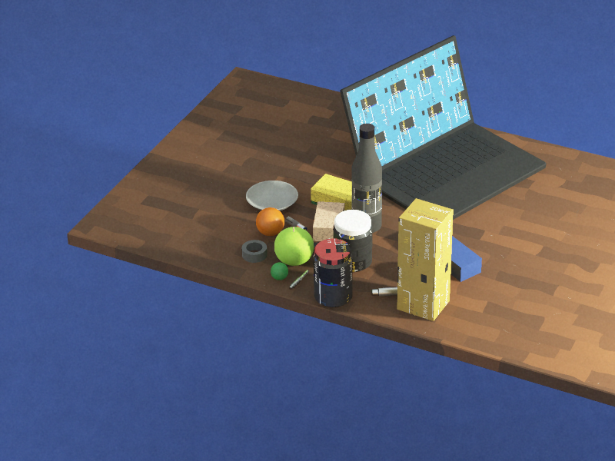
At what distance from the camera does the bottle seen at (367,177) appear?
Relative to the camera, the bottle seen at (367,177) sits at a depth of 3.41 meters.
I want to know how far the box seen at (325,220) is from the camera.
The box seen at (325,220) sits 3.47 meters from the camera.
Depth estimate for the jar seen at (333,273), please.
From the viewpoint of this photo, the jar seen at (333,273) is 3.25 meters away.
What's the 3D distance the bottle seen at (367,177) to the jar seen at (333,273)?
The distance separating the bottle seen at (367,177) and the jar seen at (333,273) is roughly 0.25 meters.
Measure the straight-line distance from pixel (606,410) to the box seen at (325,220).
The straight-line distance between pixel (606,410) and the box seen at (325,220) is 1.17 meters.
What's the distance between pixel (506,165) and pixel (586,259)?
The estimated distance from pixel (586,259) to pixel (506,165) is 0.34 meters.
